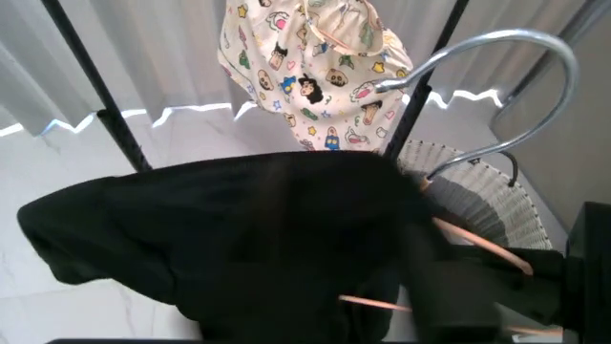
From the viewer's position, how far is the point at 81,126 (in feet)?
4.853

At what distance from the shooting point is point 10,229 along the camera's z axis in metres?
1.199

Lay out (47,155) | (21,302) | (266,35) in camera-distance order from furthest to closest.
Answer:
1. (47,155)
2. (21,302)
3. (266,35)

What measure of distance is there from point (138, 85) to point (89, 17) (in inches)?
12.30

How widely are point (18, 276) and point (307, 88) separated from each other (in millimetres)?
1272

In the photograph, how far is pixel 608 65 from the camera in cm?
122.0

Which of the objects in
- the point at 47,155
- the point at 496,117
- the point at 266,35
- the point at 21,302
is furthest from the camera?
the point at 496,117

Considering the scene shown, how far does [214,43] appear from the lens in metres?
1.272

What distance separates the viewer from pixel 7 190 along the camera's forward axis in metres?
1.287

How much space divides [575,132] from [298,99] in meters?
1.367

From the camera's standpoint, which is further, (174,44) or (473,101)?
(473,101)

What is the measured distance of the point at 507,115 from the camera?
5.427 ft

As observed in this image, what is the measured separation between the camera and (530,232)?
0.934 meters

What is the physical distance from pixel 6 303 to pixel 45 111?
0.834m

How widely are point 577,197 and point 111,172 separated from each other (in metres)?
2.076

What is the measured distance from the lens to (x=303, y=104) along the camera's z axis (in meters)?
0.696

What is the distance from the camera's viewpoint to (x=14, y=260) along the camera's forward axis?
44.93 inches

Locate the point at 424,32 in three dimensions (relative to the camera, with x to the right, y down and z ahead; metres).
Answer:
(0.553, -0.659, 1.422)

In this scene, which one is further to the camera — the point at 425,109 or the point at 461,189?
the point at 425,109

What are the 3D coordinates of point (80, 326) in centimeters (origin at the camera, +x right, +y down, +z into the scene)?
(-77.3, 52.1, 104.6)

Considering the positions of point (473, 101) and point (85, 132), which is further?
point (473, 101)

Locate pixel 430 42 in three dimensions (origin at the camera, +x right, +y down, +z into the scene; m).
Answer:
(0.598, -0.634, 1.467)

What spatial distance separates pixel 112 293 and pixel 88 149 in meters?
0.712
